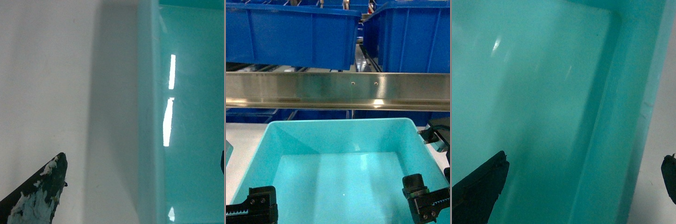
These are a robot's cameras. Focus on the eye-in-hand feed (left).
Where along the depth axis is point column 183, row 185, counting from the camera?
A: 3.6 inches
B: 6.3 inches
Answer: B
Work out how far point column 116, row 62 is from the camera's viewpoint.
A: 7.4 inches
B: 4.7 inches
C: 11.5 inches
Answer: A
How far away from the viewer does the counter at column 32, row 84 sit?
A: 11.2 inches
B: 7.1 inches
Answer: B
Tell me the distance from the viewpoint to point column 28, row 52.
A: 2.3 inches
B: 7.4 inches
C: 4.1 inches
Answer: B
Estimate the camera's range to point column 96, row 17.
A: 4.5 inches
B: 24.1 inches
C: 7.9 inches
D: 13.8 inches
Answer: C
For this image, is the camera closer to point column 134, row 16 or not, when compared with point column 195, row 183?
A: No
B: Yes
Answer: A
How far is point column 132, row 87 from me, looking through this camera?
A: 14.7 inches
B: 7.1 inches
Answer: B
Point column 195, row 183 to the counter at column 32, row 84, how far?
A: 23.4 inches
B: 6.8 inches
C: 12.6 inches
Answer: B
